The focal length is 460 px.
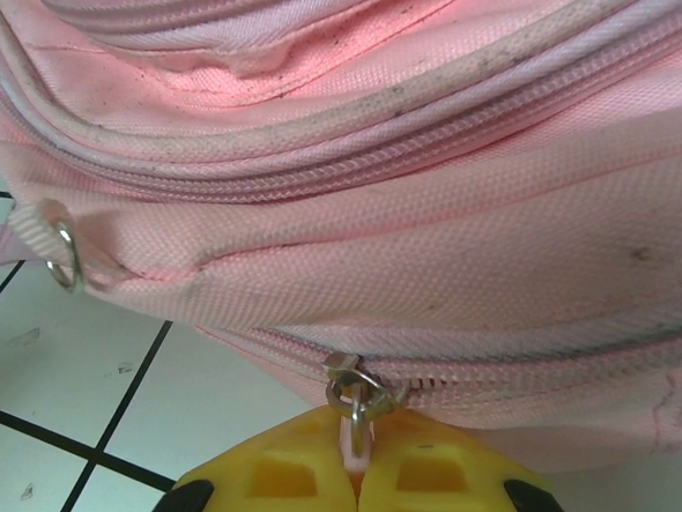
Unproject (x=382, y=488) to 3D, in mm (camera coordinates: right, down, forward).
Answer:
(6, 35, 67)

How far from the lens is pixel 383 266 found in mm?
86

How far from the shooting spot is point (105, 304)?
192 millimetres

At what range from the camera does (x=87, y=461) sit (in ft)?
0.503

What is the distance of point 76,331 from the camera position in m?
0.187

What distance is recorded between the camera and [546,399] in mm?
96

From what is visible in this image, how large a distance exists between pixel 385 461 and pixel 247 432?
8.2 cm

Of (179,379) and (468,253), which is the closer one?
(468,253)

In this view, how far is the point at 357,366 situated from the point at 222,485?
3.6 centimetres

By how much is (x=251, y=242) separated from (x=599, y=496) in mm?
106

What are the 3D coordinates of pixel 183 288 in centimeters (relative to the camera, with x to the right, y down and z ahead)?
(-3.2, 0.7, 9.2)

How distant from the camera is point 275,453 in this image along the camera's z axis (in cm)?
7.4

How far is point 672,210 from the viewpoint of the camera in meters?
0.074

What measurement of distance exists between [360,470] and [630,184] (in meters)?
0.066

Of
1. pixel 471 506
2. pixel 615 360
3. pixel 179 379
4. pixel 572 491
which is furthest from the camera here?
pixel 179 379

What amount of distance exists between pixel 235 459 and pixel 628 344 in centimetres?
7.5

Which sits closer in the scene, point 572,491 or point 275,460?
point 275,460

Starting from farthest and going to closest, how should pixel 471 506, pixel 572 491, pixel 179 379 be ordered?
pixel 179 379, pixel 572 491, pixel 471 506

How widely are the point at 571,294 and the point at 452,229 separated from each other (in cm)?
2.5

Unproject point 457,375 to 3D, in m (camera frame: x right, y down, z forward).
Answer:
(0.024, 0.024, 0.092)

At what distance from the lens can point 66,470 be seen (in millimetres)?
153

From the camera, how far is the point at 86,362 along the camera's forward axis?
177mm
